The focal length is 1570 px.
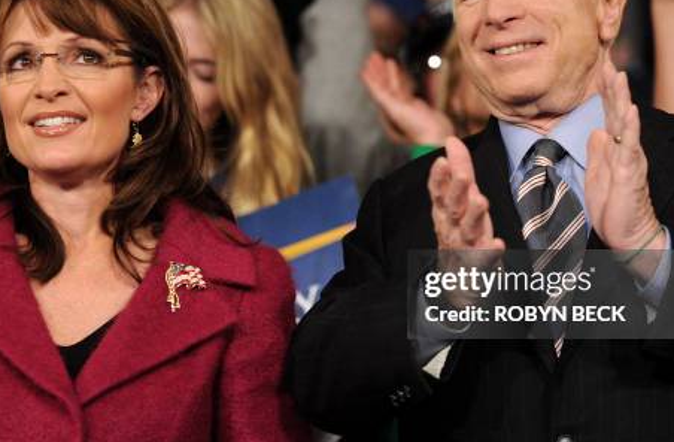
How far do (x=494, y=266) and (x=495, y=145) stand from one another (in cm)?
40

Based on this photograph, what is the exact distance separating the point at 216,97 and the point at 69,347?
1431mm

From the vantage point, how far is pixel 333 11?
4253mm

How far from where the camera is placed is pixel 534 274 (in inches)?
98.7

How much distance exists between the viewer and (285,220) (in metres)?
3.49

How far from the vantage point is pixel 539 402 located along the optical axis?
252 cm

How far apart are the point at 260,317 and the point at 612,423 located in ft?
2.15

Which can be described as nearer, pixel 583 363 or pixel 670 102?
pixel 583 363

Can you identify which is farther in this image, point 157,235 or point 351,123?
point 351,123

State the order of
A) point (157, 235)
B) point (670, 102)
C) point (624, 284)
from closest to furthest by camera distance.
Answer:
point (624, 284)
point (157, 235)
point (670, 102)

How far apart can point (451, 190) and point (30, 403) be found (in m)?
0.81

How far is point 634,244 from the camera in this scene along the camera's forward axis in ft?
7.81

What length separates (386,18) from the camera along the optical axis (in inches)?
176

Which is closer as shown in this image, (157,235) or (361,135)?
(157,235)

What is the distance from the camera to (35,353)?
2.62 meters

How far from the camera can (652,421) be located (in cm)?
247

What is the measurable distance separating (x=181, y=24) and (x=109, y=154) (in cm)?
123

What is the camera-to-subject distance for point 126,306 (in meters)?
2.73

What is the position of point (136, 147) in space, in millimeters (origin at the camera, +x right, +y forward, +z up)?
(-372, 2915, 137)

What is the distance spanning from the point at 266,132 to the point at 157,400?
1.47 m

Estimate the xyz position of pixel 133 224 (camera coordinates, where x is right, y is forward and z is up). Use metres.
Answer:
(-0.37, 2.85, -0.01)

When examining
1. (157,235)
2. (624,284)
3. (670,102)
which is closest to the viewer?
(624,284)

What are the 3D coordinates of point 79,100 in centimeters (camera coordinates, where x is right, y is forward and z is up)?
(-46, 280, 21)
